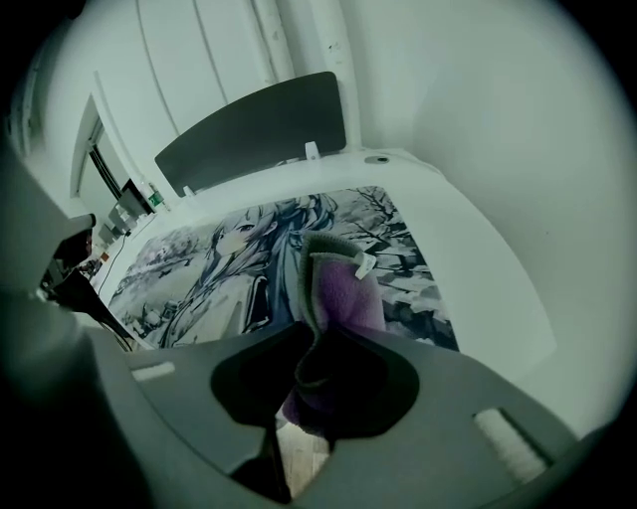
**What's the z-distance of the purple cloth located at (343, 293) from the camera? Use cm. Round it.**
approx. 11 centimetres

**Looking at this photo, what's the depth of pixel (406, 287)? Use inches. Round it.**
approx. 5 inches

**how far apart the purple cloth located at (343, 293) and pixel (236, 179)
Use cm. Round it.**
approx. 62 centimetres

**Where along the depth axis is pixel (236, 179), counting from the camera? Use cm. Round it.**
approx. 52 centimetres

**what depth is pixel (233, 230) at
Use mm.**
approx. 263 millimetres

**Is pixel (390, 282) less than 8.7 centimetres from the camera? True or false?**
false

